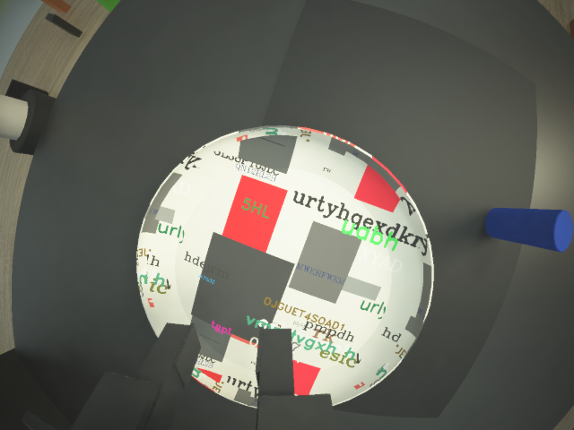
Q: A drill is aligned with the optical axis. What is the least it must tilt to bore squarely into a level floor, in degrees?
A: 7 degrees.
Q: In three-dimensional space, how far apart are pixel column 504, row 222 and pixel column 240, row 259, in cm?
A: 18.5 cm.
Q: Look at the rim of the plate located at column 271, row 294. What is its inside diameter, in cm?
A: 20.1 cm.
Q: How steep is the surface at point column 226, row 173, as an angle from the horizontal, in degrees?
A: 22 degrees.
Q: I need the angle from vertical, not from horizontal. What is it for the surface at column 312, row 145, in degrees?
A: 51 degrees.
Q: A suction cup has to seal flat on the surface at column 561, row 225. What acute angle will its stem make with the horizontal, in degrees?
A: 90 degrees.
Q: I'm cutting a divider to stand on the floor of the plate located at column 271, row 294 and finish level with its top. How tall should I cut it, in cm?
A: 1.9 cm.
